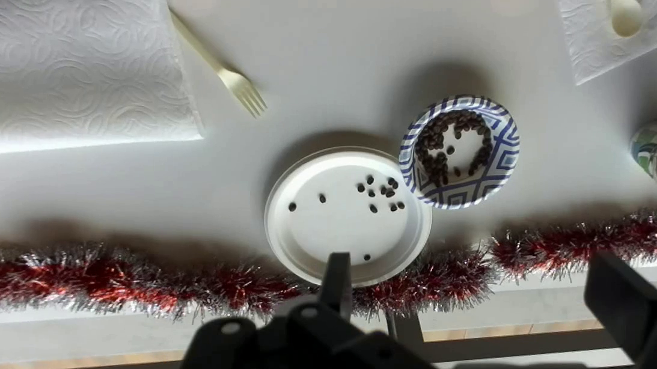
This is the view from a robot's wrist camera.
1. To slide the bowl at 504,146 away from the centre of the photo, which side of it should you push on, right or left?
left
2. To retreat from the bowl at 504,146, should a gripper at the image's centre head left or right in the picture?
left
